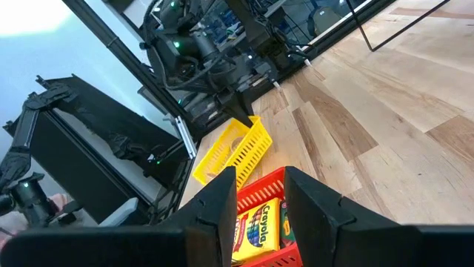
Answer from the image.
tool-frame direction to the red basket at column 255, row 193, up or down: down
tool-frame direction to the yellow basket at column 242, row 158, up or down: down
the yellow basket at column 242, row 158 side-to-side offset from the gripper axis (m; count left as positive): +0.01
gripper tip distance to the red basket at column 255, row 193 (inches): 8
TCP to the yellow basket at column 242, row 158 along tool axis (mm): 295
